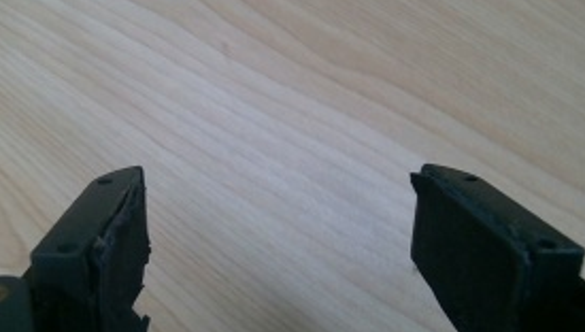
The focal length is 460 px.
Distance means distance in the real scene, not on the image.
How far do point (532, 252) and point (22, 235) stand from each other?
13.4 centimetres

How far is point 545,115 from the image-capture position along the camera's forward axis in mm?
190

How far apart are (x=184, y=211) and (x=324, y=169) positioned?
5.1 centimetres

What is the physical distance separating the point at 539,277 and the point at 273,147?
0.341ft

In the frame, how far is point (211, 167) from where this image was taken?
0.156 m

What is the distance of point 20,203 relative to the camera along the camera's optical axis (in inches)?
5.45

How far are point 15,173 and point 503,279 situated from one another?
0.460 feet

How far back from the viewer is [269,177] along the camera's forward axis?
158mm

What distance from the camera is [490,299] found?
7.8cm

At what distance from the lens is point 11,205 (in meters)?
0.137

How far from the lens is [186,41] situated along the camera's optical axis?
175 mm

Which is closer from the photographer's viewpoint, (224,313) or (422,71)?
(224,313)

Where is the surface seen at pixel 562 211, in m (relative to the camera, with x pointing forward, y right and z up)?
(0.174, 0.095, -0.016)

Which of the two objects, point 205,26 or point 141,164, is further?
point 205,26

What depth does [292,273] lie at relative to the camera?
147 millimetres

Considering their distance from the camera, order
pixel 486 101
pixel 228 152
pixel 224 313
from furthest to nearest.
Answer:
pixel 486 101 → pixel 228 152 → pixel 224 313

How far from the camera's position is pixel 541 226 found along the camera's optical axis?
7.6 cm

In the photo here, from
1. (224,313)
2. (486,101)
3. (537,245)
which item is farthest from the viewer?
(486,101)

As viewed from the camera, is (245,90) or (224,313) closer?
(224,313)

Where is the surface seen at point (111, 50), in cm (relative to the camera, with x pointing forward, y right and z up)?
(16.7, -6.8, 4.4)

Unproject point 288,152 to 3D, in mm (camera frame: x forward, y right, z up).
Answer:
(163, -2, 5)

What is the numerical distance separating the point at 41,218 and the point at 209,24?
95mm

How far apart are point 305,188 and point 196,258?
4.3 cm
